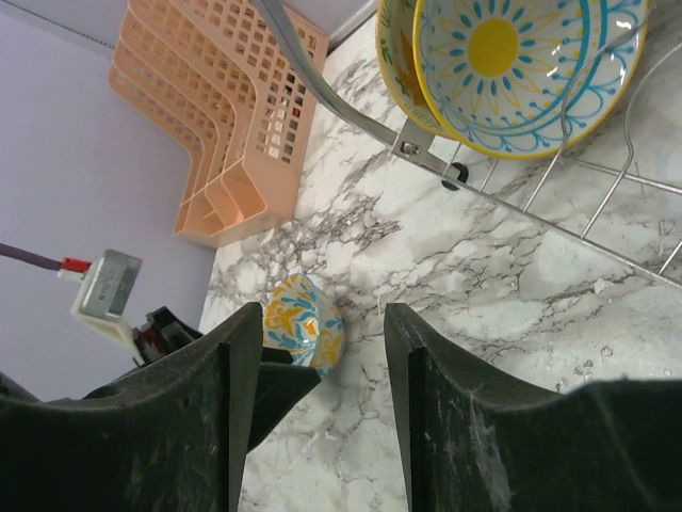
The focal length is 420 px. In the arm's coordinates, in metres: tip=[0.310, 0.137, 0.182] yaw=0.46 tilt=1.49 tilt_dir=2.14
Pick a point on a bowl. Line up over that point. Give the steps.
Bowl: at (498, 61)
Spot straight below the gripper: (569, 381)
Gap right in the image ≈ 0.051 m (measured in the arm's xy plane; from this camera angle, the point appears left of the landing spot)
Gap up in the image ≈ 0.163 m
Image right, in the arm's axes = (cos(yaw), sin(yaw)) = (cos(0.46), sin(0.46)) = (0.896, 0.444)
Image up, in the arm's axes = (-sin(yaw), cos(yaw)) = (-0.444, 0.896)
Move = gap right × image right + gap up × image up = 0.051 × (0.896, 0.444) + 0.163 × (-0.444, 0.896) = (-0.027, 0.169) m
Goal = tip + move = (0.310, 0.137) + (-0.027, 0.169) = (0.283, 0.306) m
Length of the move = √((-0.027)² + 0.169²) = 0.171 m
Lined up before the move (within 0.02 m)? 0.171 ≥ 0.02, so no
